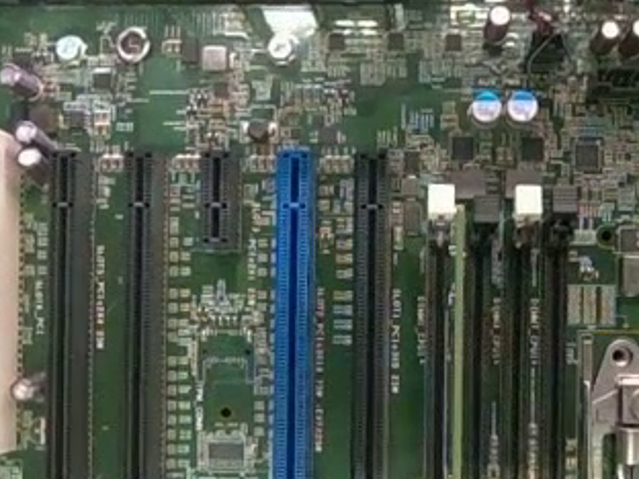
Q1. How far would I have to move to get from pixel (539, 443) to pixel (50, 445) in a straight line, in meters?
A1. 0.130 m

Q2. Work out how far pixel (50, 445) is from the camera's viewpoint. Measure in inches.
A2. 8.6 in

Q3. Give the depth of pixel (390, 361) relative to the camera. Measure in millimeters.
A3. 215 mm

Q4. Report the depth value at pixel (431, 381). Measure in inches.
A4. 8.4 in

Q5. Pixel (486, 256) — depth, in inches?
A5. 8.4 in

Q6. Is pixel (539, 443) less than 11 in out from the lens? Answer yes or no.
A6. Yes

